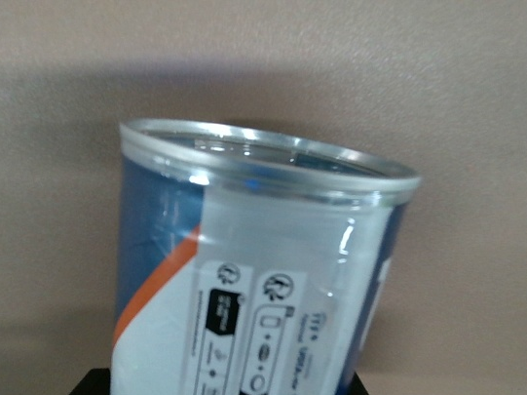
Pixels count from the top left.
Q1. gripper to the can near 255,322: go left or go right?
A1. Right

